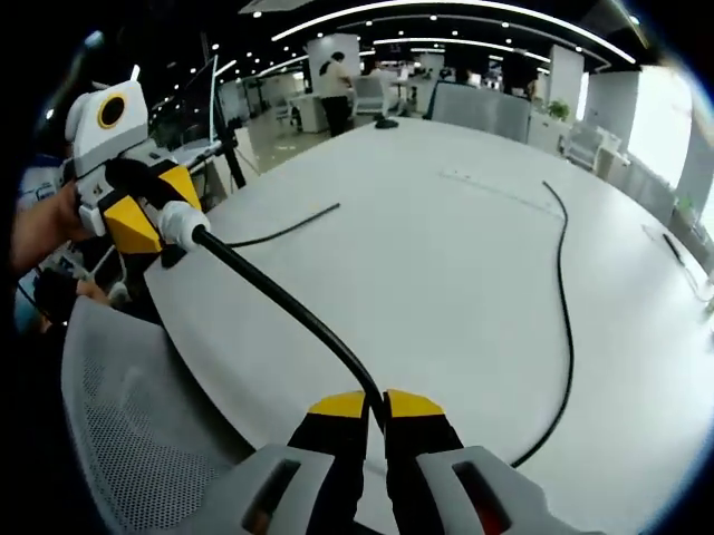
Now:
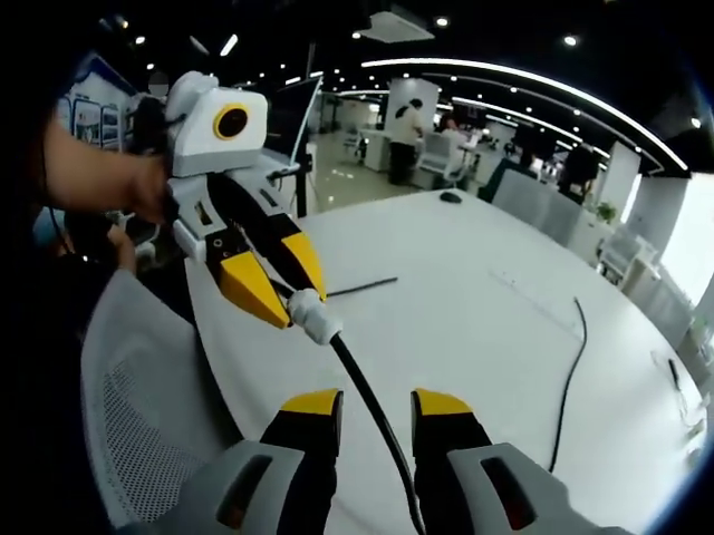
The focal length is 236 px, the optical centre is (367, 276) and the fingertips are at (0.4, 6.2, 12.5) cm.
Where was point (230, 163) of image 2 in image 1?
[121, 145]
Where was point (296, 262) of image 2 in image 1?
[170, 188]
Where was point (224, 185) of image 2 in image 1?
[117, 163]
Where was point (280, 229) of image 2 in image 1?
[159, 170]
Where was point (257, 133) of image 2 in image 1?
[137, 111]
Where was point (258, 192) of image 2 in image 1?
[147, 156]
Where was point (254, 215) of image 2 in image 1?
[141, 168]
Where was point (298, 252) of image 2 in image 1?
[173, 180]
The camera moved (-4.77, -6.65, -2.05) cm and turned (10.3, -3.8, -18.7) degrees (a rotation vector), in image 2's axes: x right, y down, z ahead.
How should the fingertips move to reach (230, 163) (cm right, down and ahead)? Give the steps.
Match in image 1: (121, 145)
Lens distortion: too large to triangulate
Depth: about 13.6 cm
Right of the camera: about -10.0 cm
Down from the camera: about -8.3 cm
Offset = (right, down, depth) - fingertips = (-10.0, -8.3, 13.6) - (0.4, 6.2, 12.5) = (-10.4, -14.5, 1.1) cm
Would closing now pinch that exact spot? no
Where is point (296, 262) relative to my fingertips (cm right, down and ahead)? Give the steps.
Match in image 1: (170, 188)
Lens distortion: too large to triangulate
Depth: about 13.5 cm
Right of the camera: about -4.2 cm
Down from the camera: about -0.9 cm
Offset = (right, down, depth) - fingertips = (-4.2, -0.9, 13.5) - (0.4, 6.2, 12.5) = (-4.6, -7.1, 1.0) cm
Would closing now pinch that exact spot? no
